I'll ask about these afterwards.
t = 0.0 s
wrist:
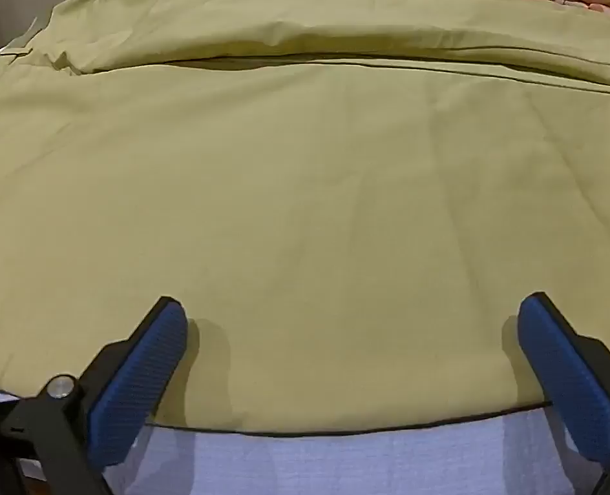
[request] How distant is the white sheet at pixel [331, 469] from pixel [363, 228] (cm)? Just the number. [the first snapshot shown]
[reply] 8.5
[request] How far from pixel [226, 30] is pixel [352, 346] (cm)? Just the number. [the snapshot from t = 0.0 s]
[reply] 21.0
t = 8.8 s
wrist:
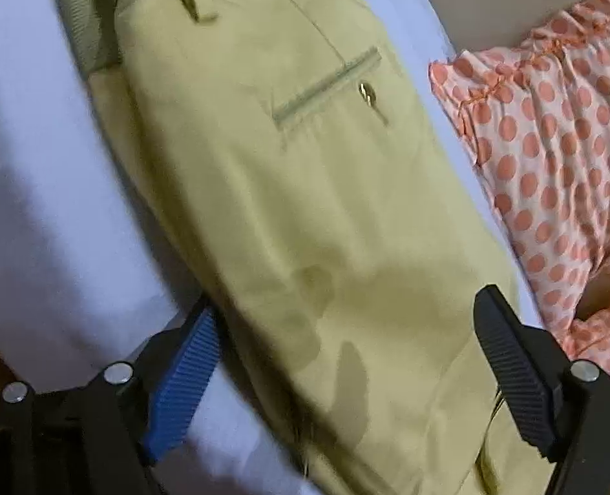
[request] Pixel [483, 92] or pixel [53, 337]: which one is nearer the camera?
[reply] pixel [53, 337]
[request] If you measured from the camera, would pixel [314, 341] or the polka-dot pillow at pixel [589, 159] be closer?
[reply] pixel [314, 341]
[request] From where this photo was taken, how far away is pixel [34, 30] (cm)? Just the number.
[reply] 8.2
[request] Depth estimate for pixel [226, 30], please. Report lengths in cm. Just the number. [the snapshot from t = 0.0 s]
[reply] 22.4
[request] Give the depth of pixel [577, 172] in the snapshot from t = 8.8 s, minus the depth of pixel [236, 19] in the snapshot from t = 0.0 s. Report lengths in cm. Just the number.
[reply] 19.2
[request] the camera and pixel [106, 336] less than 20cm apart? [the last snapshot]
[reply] yes
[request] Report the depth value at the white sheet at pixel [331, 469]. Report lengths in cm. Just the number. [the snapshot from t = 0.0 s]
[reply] 9.5
